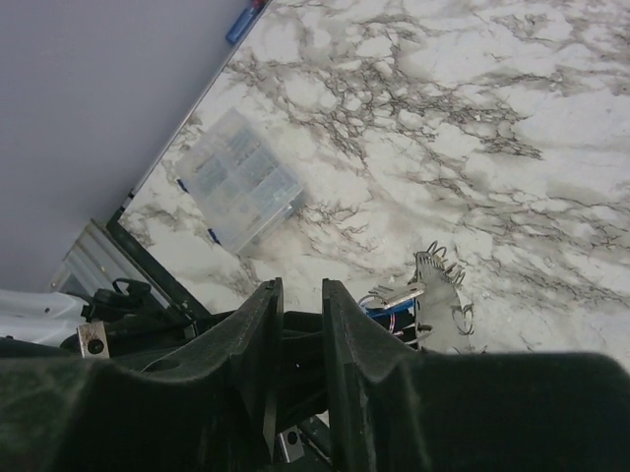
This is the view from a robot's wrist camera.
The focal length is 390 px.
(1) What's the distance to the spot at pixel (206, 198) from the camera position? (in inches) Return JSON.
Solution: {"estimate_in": 21.7}
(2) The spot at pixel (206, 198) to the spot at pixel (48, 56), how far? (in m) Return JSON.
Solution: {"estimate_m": 0.312}
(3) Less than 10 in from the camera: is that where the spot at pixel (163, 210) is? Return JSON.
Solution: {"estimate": false}
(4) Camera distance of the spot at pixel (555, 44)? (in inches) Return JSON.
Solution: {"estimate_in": 17.9}
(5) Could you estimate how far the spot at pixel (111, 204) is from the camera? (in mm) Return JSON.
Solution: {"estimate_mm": 731}
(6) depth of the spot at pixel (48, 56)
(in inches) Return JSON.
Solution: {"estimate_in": 21.9}
